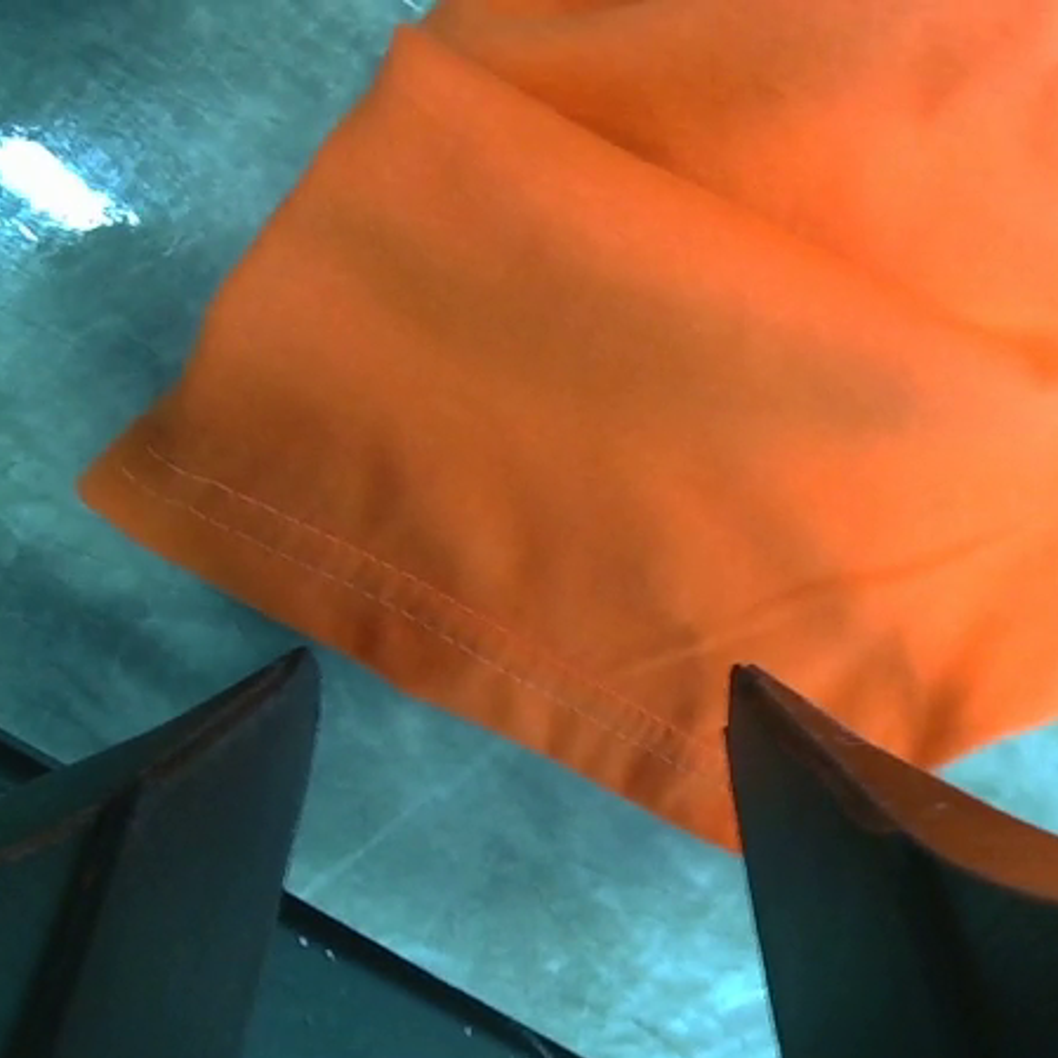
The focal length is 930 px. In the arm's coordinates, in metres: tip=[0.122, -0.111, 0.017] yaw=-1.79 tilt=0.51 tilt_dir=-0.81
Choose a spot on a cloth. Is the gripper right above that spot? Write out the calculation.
Cloth: at (849, 347)
Spot straight below the gripper: (501, 645)
Offset right in the image ≈ 0.059 m
Offset up in the image ≈ 0.048 m
Image right, in the arm's axes = (cos(yaw), sin(yaw)) = (cos(-1.79), sin(-1.79)) = (-0.217, -0.976)
Image up, in the arm's axes = (-sin(yaw), cos(yaw)) = (0.976, -0.217)
Move = offset right × image right + offset up × image up = 0.059 × (-0.217, -0.976) + 0.048 × (0.976, -0.217) = (0.034, -0.068) m
Target = tip + move = (0.122, -0.111) + (0.034, -0.068) = (0.156, -0.179) m
Length of the move = √(0.034² + (-0.068)²) = 0.076 m
Lined up (within 0.02 m)? 0.076 ≥ 0.02, so no
